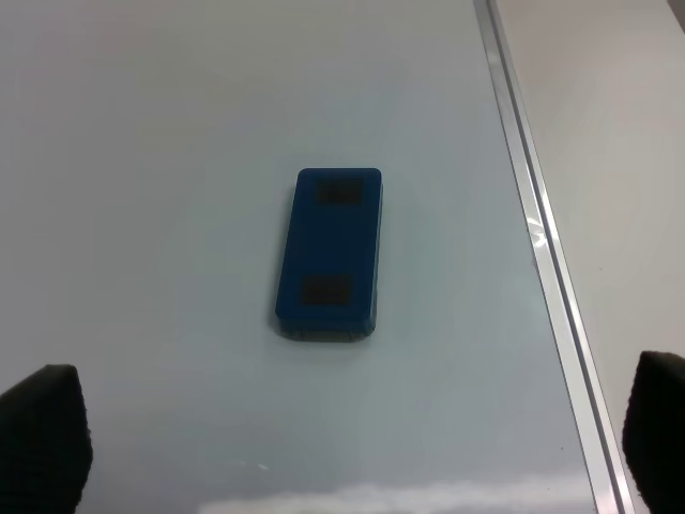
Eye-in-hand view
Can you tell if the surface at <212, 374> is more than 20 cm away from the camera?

yes

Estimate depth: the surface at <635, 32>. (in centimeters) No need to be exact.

55 cm from the camera.

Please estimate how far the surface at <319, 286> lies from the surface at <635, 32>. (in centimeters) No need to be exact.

It's about 37 cm.

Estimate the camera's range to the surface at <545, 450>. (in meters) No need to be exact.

Estimated at 0.34 m.

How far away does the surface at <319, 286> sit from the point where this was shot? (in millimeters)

375 mm or so.

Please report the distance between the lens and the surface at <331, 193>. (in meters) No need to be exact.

Looks like 0.41 m.

